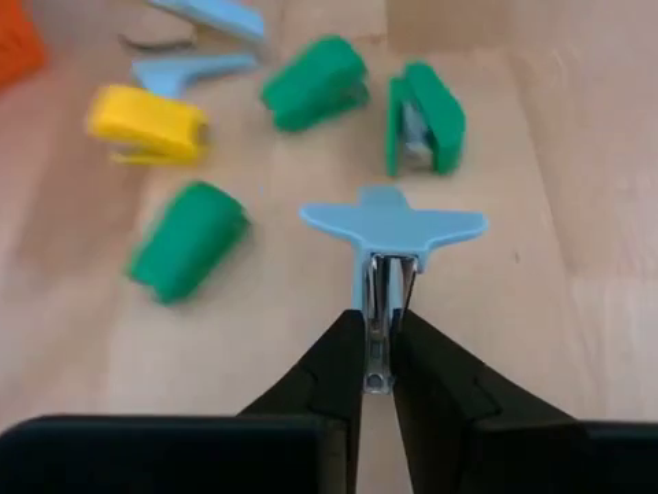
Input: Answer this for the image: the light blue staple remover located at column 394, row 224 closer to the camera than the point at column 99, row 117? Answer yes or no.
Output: Yes.
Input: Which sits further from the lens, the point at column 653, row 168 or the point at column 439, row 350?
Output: The point at column 653, row 168.
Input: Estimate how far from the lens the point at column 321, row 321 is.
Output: 134 mm.
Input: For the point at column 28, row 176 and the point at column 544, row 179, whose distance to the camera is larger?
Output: The point at column 28, row 176.
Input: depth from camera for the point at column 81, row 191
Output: 170 mm.
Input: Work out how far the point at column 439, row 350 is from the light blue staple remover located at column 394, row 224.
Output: 36 mm.
